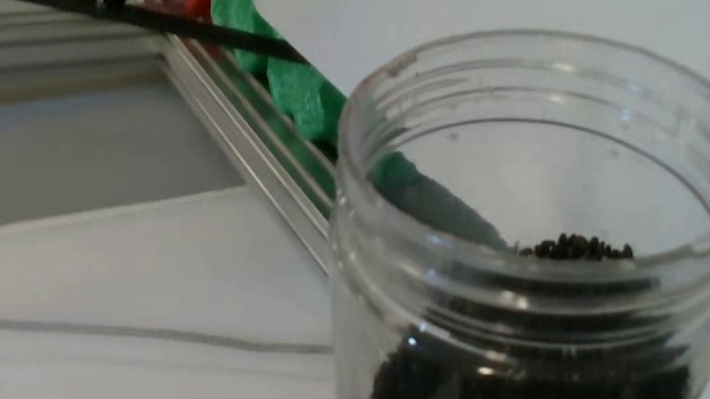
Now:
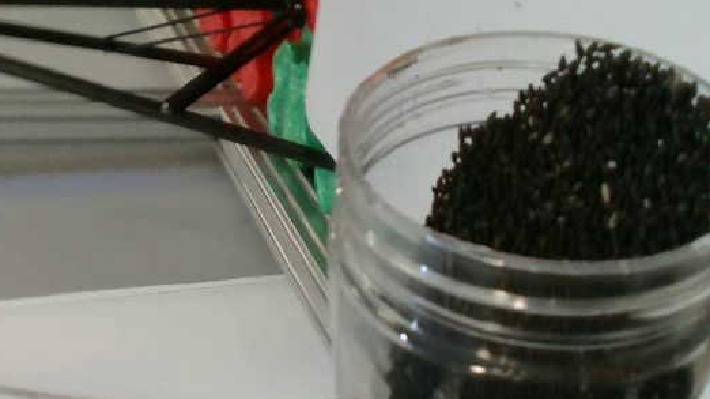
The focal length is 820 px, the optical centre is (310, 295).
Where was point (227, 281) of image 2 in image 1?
[189, 196]
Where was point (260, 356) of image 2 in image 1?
[232, 267]
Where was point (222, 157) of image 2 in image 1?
[169, 74]
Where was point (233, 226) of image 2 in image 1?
[188, 143]
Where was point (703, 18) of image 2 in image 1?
out of view
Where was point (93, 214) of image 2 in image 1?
[38, 142]
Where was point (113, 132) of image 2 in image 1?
[50, 56]
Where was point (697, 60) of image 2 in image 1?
out of view
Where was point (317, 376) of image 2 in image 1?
[293, 281]
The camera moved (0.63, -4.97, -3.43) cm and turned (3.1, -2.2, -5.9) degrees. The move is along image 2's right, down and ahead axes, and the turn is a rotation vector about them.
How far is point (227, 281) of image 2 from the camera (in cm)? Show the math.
In image 1: (189, 196)
Lens distortion: small
With the camera's turn undone = (189, 196) rotated by (-3.1, 2.2, 5.9) degrees = (230, 231)
Shift in y = 231 − 281 = -50 px
Pixels from centre = 231 − 295 = -64 px
Depth = (focal length × move down − pixels from centre × move ahead) / shift = (820 × (-4.97) − (-64) × (-3.43)) / (-50) = (-4075.4 − 219.52) / (-50) = -4294.92 / (-50) = 85.9 cm
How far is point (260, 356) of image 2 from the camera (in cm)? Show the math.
In image 1: (232, 267)
Lens distortion: small
With the camera's turn undone = (232, 267) rotated by (-3.1, 2.2, 5.9) degrees = (265, 305)
Shift in y = 305 − 356 = -51 px
Pixels from centre = 305 − 295 = 10 px
Depth = (focal length × move down − pixels from centre × move ahead) / shift = (820 × (-4.97) − 10 × (-3.43)) / (-51) = (-4075.4 − (-34.3)) / (-51) = -4041.1 / (-51) = 79.2 cm
